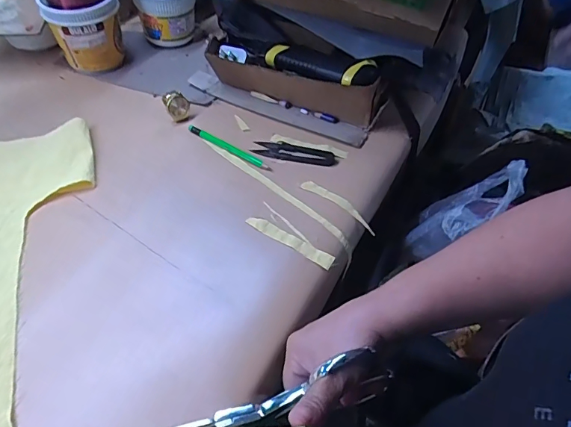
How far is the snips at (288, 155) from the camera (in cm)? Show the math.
Edges: (255, 144), (337, 161)
Actual size across the line of sight ~ 9.7 cm
Apparent size = sqrt((337 - 255)**2 + (161 - 144)**2) = 84 px
Focal length ~ 420 px
Distance = focal length * actual size / apparent size = 420 * 9.7 / 84 = 48.5 cm
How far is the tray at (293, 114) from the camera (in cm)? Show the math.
Edges: (205, 57), (369, 127)
Actual size across the line of sight ~ 22.1 cm
Apparent size = sqrt((369 - 205)**2 + (127 - 57)**2) = 178 px
Distance = focal length * actual size / apparent size = 420 * 22.1 / 178 = 52.1 cm
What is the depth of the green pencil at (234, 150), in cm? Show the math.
Edges: (188, 128), (269, 168)
Actual size across the line of sight ~ 10.6 cm
Apparent size = sqrt((269 - 188)**2 + (168 - 128)**2) = 90 px
Distance = focal length * actual size / apparent size = 420 * 10.6 / 90 = 49.5 cm
